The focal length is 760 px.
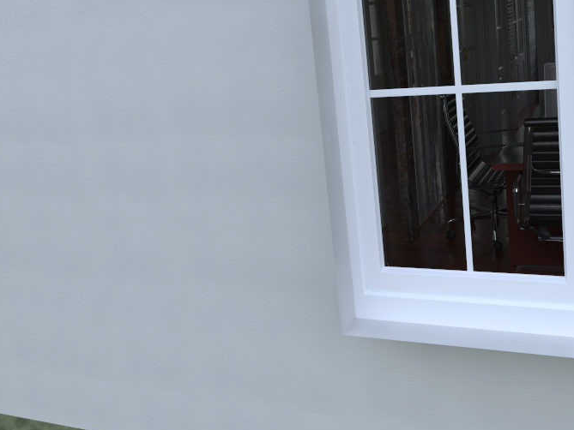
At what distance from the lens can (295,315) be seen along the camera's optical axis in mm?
2752

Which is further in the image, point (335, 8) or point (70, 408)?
point (70, 408)

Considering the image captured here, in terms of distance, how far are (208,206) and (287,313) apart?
0.48 metres

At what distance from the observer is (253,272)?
2.77 metres

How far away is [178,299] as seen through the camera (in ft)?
9.71

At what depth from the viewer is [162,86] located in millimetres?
2711

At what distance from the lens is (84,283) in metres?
3.15

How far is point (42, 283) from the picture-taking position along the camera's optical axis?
3.25m

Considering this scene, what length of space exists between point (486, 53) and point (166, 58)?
217 inches

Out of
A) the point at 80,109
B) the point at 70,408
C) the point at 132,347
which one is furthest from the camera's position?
the point at 70,408

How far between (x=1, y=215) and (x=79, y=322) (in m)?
0.57

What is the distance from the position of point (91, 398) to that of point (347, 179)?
1661mm

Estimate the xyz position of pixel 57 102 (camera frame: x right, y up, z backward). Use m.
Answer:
(-0.90, 0.44, -2.94)

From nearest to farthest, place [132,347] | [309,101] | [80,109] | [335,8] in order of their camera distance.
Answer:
1. [335,8]
2. [309,101]
3. [80,109]
4. [132,347]

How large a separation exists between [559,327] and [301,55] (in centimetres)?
114

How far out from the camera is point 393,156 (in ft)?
26.5

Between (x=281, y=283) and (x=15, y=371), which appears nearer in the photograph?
(x=281, y=283)

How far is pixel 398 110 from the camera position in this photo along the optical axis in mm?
5069

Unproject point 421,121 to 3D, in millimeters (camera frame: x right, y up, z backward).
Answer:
(1003, 700, -5631)

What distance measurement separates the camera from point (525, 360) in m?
2.43

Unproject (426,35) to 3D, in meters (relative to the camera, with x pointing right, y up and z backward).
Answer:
(1.07, 1.38, -5.75)

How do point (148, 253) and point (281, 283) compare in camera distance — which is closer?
point (281, 283)

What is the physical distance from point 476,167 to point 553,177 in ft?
4.69
